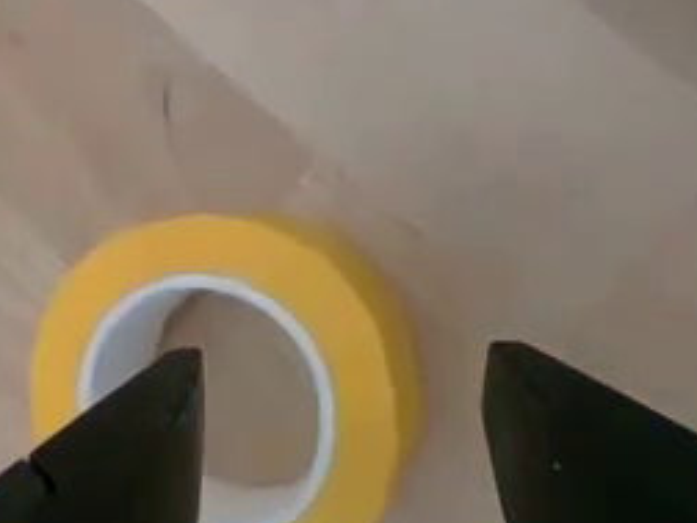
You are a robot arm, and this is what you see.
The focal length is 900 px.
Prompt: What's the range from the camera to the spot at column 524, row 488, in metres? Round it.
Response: About 0.10 m from the camera.

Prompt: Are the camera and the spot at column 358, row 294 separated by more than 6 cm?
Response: yes

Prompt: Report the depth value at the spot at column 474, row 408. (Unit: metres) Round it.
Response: Depth: 0.16 m.

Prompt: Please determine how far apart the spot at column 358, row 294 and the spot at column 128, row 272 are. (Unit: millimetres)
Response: ~37 mm

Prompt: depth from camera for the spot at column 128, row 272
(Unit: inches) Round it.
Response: 6 in or so.

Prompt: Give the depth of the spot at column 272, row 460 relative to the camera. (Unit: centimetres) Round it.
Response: Somewhere near 16 cm.

